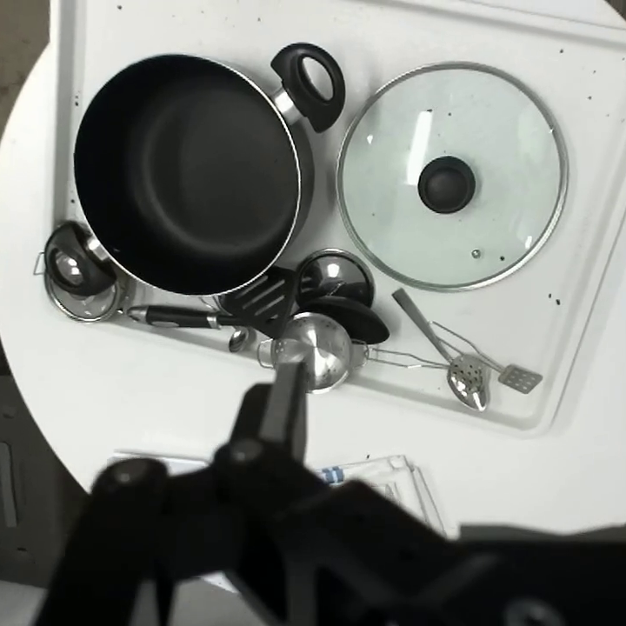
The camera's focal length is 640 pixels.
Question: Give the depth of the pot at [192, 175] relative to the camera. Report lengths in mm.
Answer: It's about 757 millimeters away.

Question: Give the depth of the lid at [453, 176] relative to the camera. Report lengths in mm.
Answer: It's about 640 millimeters away.

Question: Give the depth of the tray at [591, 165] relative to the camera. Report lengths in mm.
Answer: It's about 666 millimeters away.

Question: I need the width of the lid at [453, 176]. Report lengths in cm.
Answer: About 24.9 centimeters.

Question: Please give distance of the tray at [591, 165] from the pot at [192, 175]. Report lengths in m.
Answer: Best guess: 0.450 meters.

